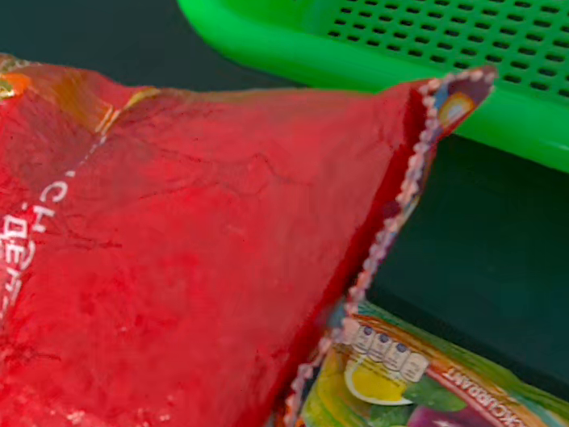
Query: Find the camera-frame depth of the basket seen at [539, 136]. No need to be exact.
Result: ~8 in
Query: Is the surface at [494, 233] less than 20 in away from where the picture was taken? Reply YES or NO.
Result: YES
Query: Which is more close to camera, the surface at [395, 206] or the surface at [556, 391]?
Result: The surface at [395, 206]
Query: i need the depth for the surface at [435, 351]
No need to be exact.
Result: ~10 in
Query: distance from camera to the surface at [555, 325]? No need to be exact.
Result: ~11 in
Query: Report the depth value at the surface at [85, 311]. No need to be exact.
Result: ~4 in
